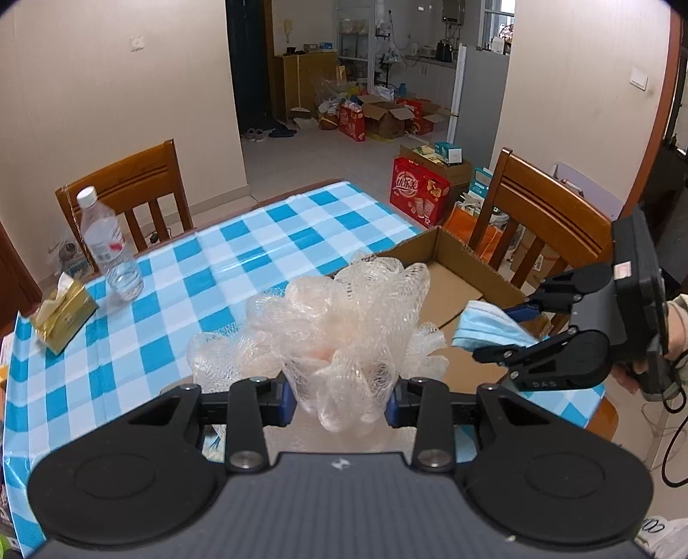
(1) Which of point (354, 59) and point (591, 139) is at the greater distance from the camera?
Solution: point (354, 59)
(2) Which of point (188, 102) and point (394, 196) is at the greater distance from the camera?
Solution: point (394, 196)
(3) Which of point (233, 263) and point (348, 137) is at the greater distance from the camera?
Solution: point (348, 137)
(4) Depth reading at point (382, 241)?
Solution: 2.0 feet
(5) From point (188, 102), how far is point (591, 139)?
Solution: 7.3 feet
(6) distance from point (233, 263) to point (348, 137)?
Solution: 9.4 feet
